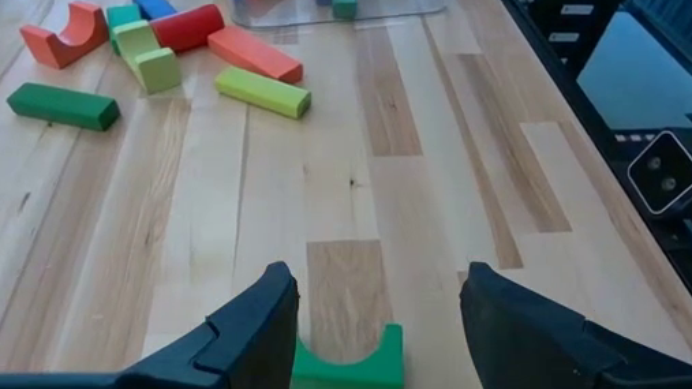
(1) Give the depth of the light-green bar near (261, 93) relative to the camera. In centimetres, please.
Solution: 34.5 centimeters
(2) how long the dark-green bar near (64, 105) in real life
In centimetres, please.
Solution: 7.9 centimeters
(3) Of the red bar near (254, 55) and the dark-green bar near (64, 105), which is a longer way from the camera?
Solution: The red bar
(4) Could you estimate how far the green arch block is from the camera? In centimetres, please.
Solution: 19.8 centimeters
